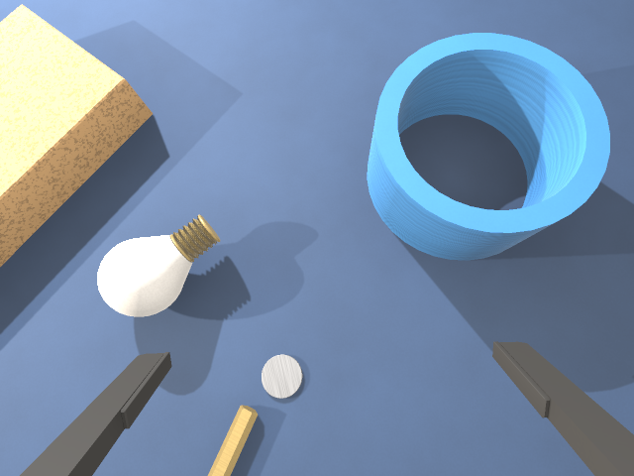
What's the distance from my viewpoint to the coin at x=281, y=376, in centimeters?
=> Approximately 17.3 centimeters.
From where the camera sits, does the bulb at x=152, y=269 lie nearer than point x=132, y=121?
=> Yes.
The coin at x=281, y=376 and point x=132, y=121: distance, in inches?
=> Approximately 6.4 inches.
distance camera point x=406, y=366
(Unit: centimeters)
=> Approximately 17.3 centimeters.
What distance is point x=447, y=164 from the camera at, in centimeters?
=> Approximately 20.0 centimeters.
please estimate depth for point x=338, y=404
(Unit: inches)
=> Approximately 6.7 inches.
